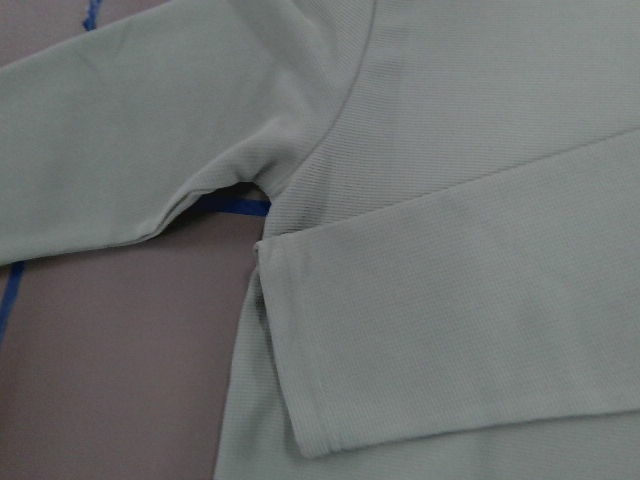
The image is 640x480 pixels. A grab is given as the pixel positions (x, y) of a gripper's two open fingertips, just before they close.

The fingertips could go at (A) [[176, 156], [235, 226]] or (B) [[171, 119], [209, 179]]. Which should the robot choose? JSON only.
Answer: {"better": "A", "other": "finger_hits_object"}

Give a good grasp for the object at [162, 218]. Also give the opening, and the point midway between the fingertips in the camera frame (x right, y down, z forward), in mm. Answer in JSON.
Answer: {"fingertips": [[193, 162], [236, 207]], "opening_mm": 43, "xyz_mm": [-66, -33, 286]}

